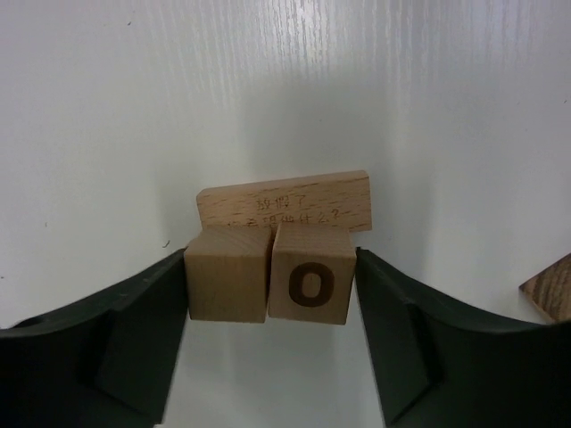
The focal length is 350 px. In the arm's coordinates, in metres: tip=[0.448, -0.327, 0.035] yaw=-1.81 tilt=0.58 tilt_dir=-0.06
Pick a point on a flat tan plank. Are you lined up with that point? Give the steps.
Flat tan plank: at (285, 203)
Going straight down, the gripper lands at: (273, 257)
Error right in the picture ≈ 0.004 m
Error up in the picture ≈ 0.022 m
Picture right, in the arm's axes = (cos(yaw), sin(yaw)) = (cos(-1.81), sin(-1.81)) = (-0.237, -0.972)
Picture up, in the arm's axes = (-sin(yaw), cos(yaw)) = (0.972, -0.237)
Move = error right × picture right + error up × picture up = 0.004 × (-0.237, -0.972) + 0.022 × (0.972, -0.237) = (0.020, -0.009) m
New position = tip + move = (0.448, -0.327) + (0.020, -0.009) = (0.468, -0.336) m
Distance to move = √(0.020² + (-0.009)²) = 0.022 m
Lined up (within 0.02 m)? 0.022 ≥ 0.02, so no
